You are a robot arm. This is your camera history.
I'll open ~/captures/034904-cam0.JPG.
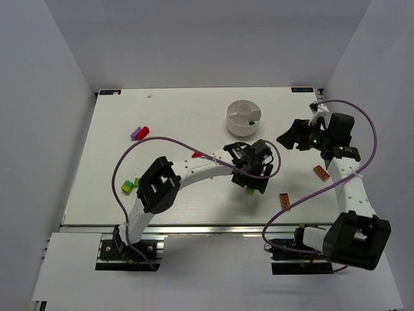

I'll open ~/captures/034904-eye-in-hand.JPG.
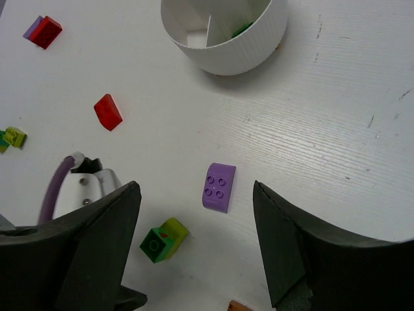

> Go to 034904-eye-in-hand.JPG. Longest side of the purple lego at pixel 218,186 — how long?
62 mm.
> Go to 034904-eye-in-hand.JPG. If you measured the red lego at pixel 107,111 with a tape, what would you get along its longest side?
56 mm.
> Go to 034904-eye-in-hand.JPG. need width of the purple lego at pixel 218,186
35 mm.
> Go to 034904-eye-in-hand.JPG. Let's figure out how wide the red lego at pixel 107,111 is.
37 mm.
